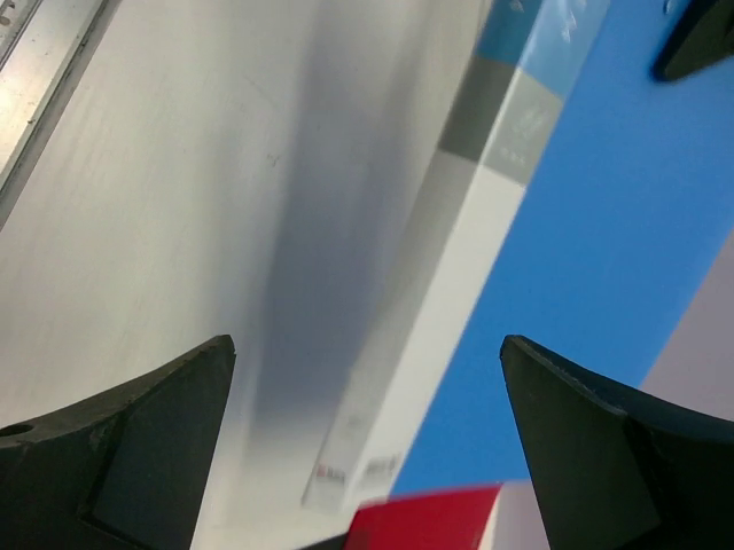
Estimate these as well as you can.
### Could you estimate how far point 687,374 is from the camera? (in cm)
61.8

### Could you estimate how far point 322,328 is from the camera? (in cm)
34.2

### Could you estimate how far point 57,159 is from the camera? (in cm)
19.5

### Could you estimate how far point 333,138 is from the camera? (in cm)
34.7

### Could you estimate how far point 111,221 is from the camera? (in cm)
21.4

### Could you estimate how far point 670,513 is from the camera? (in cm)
6.7

